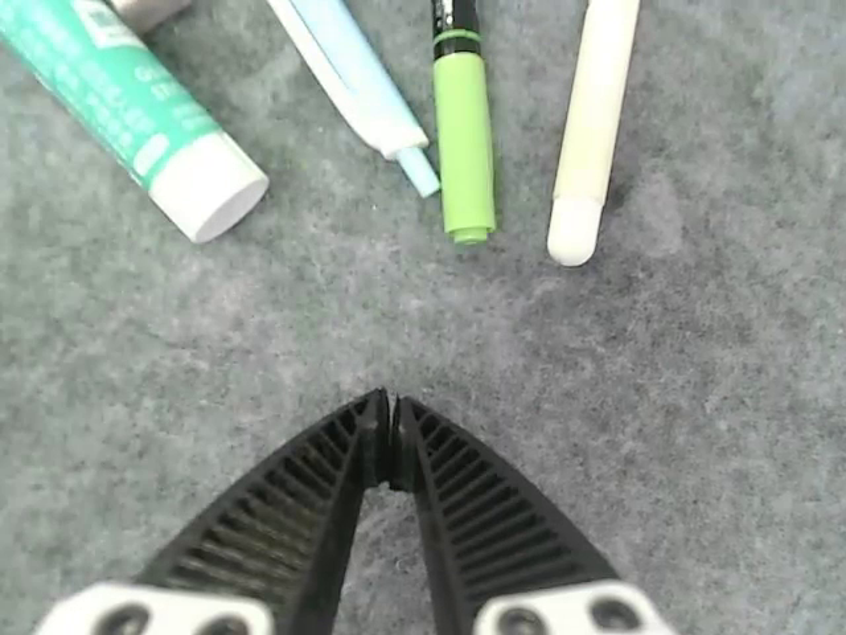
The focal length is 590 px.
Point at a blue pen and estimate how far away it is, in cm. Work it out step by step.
Location: (350, 80)
Endpoints: (335, 106), (388, 73)
Size in pixels = √((388 − 335)² + (106 − 73)²) = 62 px
Physical size ≈ 1.4 cm
Distance from the camera = focal length × physical size / size in pixels = 590 × 1.4 / 62 = 13.3 cm
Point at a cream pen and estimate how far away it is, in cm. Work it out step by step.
Location: (595, 119)
Endpoints: (565, 126), (616, 135)
Size in pixels = √((616 − 565)² + (135 − 126)²) = 52 px
Physical size ≈ 1.2 cm
Distance from the camera = focal length × physical size / size in pixels = 590 × 1.2 / 52 = 13.6 cm
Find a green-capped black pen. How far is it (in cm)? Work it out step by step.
Location: (463, 132)
Endpoints: (436, 123), (489, 119)
Size in pixels = √((489 − 436)² + (123 − 119)²) = 53 px
Physical size ≈ 1.2 cm
Distance from the camera = focal length × physical size / size in pixels = 590 × 1.2 / 53 = 13.4 cm
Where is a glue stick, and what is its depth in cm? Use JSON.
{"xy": [134, 119], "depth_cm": 11.3}
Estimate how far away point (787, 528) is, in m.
0.151
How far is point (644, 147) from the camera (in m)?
0.151
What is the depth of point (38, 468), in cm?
12.2
